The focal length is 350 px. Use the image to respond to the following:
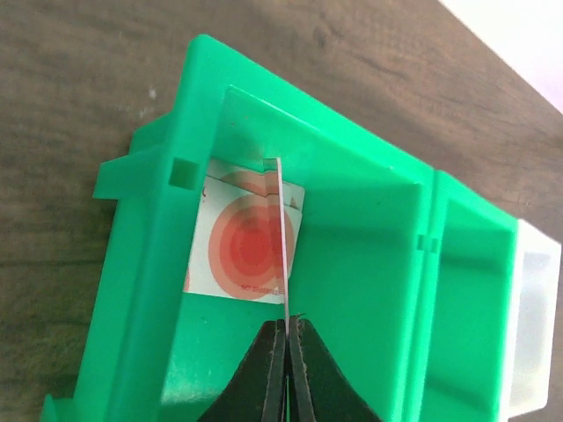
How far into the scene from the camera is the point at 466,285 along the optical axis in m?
0.241

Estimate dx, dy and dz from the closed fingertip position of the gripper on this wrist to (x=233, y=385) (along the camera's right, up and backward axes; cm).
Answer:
(-1.0, 0.5, 3.5)

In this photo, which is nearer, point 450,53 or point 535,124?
point 450,53

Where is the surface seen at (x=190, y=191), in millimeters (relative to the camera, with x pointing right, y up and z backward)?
(-23, 6, -85)

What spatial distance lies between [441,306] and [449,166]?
15.0cm

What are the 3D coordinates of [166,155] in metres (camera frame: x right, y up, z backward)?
(-0.028, 0.014, -0.082)

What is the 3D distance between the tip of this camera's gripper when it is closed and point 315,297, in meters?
0.089

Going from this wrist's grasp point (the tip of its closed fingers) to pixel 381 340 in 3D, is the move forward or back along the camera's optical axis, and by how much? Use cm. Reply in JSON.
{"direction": "forward", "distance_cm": 5.3}

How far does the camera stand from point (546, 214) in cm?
55.7

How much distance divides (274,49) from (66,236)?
14.5 centimetres

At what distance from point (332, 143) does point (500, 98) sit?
1.308 ft

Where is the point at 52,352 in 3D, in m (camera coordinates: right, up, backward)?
(-0.090, -0.054, -0.132)

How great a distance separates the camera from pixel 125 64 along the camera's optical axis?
0.145 meters

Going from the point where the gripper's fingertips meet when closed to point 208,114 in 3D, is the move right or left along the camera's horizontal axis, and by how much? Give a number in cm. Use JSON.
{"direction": "left", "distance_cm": 2.0}

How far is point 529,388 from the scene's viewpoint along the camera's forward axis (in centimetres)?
29.6

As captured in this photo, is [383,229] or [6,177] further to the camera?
[383,229]

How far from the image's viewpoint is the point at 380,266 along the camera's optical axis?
156mm

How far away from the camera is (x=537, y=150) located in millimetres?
511

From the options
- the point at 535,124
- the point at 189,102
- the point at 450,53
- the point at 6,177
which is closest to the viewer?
the point at 189,102

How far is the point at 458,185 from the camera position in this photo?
0.170m

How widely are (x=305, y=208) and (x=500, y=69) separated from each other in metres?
0.371

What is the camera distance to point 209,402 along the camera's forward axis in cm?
17.5

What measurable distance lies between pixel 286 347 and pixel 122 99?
0.124 metres

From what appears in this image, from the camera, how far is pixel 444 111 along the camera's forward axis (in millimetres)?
327

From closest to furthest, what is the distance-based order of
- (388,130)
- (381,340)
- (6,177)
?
(6,177) → (381,340) → (388,130)

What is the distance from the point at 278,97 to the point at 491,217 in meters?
0.165

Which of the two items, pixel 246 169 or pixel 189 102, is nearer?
pixel 189 102
